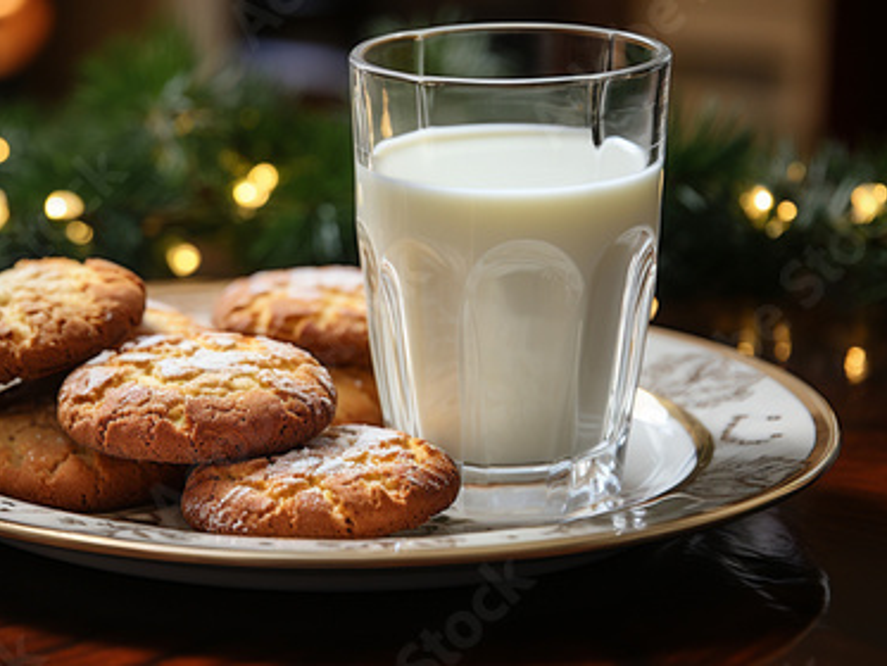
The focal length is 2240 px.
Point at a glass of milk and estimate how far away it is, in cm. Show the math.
Position in the image: (512, 248)
Opposite edges: (498, 24), (526, 519)
Apparent span = sqrt((526 - 498)^2 + (519 - 24)^2) = 496 px
Physical span ≈ 13.0 cm
Distance = focal length * physical span / apparent span = 2240 * 13.0 / 496 = 58.7 cm
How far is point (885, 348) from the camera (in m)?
0.738
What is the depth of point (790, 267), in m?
0.788
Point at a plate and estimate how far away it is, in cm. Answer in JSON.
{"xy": [674, 484], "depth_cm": 57.4}
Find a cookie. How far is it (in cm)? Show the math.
Position in the image: (326, 488)
Opposite edges: (181, 503), (457, 474)
Apparent span = sqrt((457 - 181)^2 + (503 - 474)^2) = 278 px
Physical span ≈ 6.5 cm
Distance = focal length * physical span / apparent span = 2240 * 6.5 / 278 = 52.4 cm
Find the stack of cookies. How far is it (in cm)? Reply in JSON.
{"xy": [136, 405], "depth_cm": 54.2}
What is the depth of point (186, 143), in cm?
85.6
